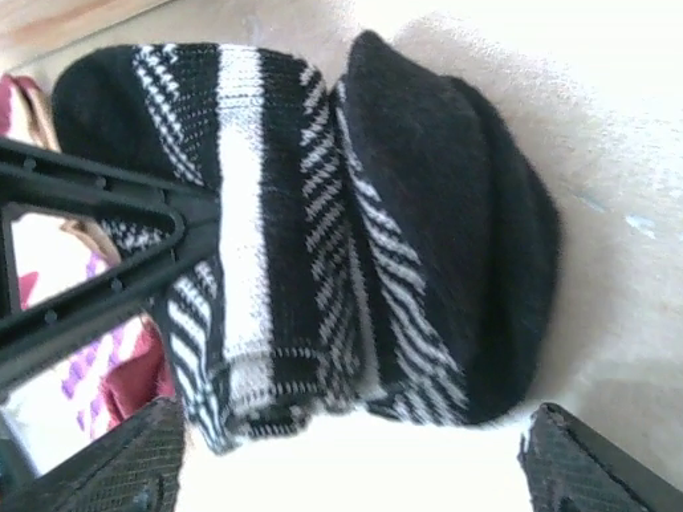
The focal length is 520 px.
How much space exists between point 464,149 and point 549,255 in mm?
26

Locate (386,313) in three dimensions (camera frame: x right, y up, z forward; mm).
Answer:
(10, -12, 111)

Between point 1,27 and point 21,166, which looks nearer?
point 21,166

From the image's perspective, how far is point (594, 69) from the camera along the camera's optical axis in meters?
0.098

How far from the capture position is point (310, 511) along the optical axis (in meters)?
0.156

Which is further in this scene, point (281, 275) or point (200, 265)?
point (200, 265)

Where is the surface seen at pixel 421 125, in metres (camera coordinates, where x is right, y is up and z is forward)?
(0.015, 0.025, 0.100)

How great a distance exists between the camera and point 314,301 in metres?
0.110

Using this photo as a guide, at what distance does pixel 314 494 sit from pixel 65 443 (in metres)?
0.236

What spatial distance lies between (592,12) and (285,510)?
0.515ft

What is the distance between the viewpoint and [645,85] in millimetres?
91

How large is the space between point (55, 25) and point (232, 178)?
0.235 metres

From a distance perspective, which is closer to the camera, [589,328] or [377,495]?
[589,328]

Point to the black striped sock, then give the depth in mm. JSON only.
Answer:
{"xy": [330, 231], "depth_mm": 117}

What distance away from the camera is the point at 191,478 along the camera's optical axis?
0.208 metres

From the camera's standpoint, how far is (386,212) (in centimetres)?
10.1

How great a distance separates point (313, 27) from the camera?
0.514ft

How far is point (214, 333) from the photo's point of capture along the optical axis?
109 mm
